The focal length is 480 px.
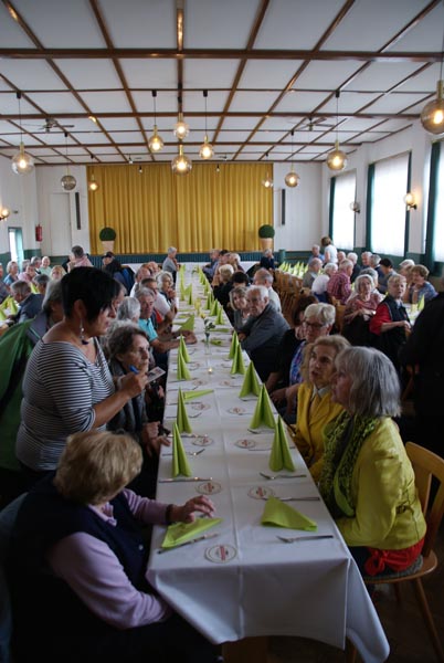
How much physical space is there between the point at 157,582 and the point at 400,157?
10.7 metres

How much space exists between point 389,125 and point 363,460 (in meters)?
9.67

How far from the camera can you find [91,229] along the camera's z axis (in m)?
15.1

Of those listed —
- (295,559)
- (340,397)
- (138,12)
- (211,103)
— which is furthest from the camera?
(211,103)

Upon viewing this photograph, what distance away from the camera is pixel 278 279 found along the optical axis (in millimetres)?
10328

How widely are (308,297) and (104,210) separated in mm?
12569

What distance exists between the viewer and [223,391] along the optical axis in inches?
115

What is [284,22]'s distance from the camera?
4684mm

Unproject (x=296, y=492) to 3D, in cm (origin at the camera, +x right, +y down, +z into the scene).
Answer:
(27, 58, 173)

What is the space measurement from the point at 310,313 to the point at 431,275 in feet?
22.3

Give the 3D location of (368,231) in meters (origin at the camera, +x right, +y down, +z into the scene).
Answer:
(3.63, -2.48, 11.92)

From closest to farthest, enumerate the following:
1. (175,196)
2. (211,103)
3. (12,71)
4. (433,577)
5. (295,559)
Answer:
1. (295,559)
2. (433,577)
3. (12,71)
4. (211,103)
5. (175,196)

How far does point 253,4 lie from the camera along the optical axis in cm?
432

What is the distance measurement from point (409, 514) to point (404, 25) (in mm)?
4885

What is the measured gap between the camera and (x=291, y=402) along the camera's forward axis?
312cm

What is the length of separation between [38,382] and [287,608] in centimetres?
112

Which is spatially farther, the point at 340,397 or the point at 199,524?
the point at 340,397

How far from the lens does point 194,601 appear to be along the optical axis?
53.6 inches

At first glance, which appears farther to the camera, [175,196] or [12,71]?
[175,196]

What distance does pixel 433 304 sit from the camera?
3061mm

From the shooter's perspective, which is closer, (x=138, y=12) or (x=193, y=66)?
(x=138, y=12)

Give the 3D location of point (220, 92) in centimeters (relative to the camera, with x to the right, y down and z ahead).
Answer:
(-2, -355, 714)

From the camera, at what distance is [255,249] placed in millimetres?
15438
